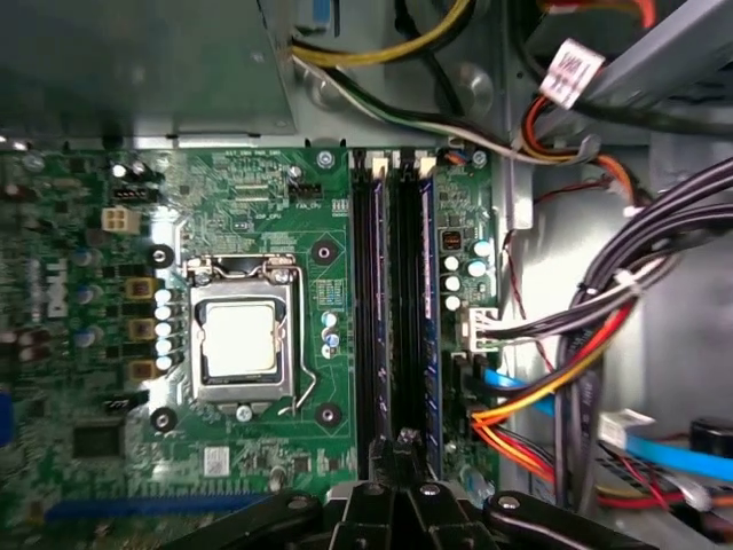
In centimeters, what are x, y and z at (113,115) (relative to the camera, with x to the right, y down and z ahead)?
(-10.6, -7.0, 19.0)

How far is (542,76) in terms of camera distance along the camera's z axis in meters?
0.157

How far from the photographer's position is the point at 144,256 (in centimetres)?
20.7

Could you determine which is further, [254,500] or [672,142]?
[254,500]

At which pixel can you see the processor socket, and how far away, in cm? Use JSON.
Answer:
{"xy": [239, 342], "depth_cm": 20.4}

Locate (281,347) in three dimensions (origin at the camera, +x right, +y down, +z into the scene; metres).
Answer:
(-0.038, 0.030, 0.205)

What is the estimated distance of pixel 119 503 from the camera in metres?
0.201

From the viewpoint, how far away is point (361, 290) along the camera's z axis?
210 millimetres

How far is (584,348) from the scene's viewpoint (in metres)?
0.166

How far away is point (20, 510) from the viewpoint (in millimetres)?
202

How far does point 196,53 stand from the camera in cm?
14.2

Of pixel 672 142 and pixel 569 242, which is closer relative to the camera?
pixel 672 142

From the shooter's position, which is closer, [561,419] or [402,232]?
[561,419]

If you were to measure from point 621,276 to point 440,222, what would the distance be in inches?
3.18

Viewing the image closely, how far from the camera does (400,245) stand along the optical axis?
0.208 m

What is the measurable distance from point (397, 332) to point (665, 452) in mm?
120

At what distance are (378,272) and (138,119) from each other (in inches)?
4.93

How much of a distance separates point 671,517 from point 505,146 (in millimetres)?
160
